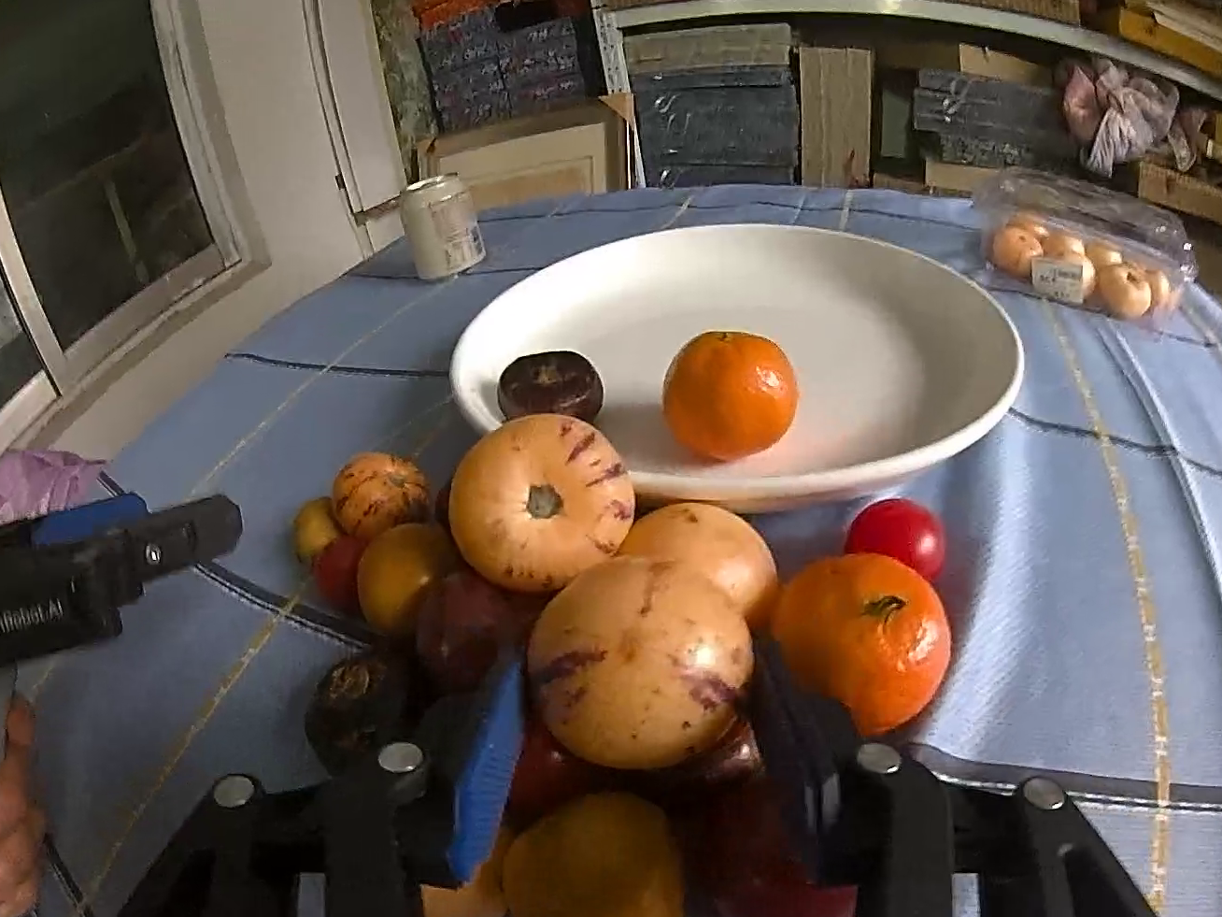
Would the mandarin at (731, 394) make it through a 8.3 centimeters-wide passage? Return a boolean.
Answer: true
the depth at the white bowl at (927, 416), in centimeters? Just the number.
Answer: 21.0
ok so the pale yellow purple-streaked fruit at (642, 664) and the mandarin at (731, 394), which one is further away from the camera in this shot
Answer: mandarin
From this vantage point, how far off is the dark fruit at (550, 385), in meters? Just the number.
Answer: 0.221
